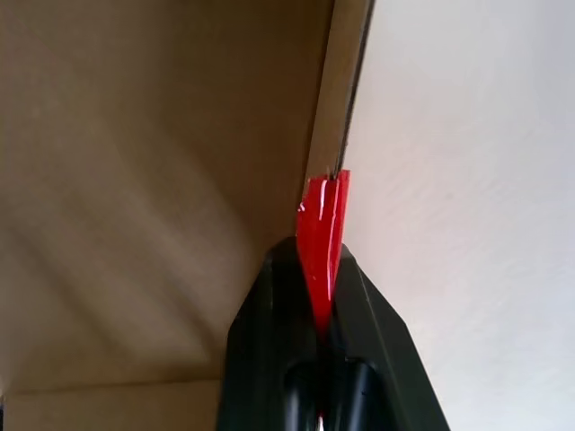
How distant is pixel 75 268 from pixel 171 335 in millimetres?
42

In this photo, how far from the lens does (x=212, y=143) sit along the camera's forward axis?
114mm

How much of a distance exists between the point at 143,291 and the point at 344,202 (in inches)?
3.69

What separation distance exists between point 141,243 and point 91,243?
0.71 inches

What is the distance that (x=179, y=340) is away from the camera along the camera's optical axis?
0.428 ft

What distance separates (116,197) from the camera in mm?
120

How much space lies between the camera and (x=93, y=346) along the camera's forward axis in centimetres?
13.2

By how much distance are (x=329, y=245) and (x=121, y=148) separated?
85mm

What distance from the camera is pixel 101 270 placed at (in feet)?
0.417

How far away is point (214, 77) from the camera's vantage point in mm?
108

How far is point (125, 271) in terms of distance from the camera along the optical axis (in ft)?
0.417

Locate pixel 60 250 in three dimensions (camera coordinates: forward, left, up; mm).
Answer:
(125, 78, -13)

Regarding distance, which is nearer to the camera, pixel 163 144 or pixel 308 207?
pixel 308 207

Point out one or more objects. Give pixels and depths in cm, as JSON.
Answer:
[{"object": "red tape", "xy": [322, 242], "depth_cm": 6.4}]

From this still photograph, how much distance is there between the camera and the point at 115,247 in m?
0.125

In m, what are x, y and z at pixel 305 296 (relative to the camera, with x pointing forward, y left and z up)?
(0.065, -0.004, -0.015)

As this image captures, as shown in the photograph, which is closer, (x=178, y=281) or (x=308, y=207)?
(x=308, y=207)
